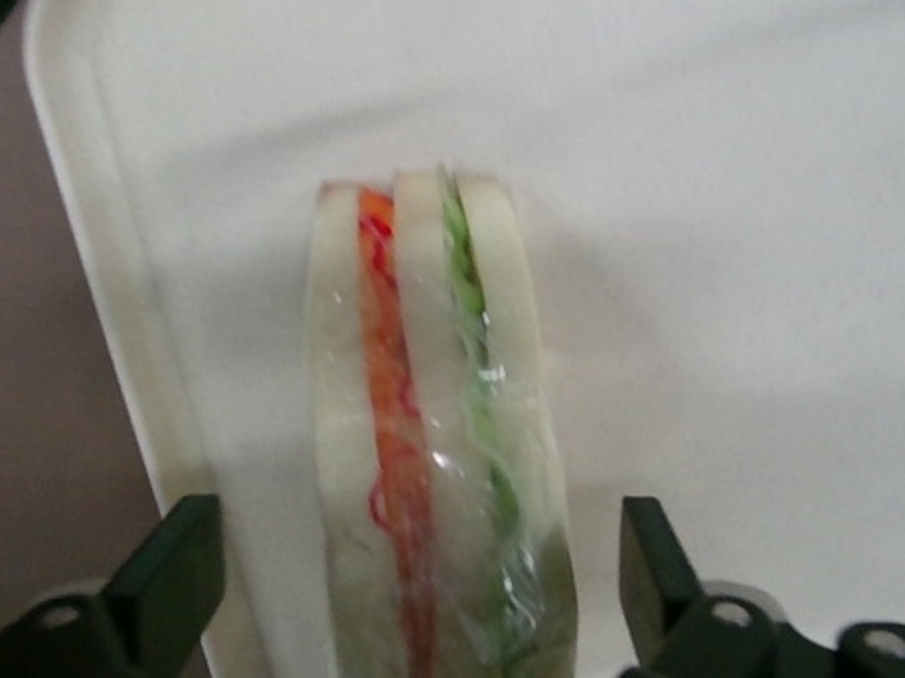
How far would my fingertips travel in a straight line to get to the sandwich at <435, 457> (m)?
0.03 m
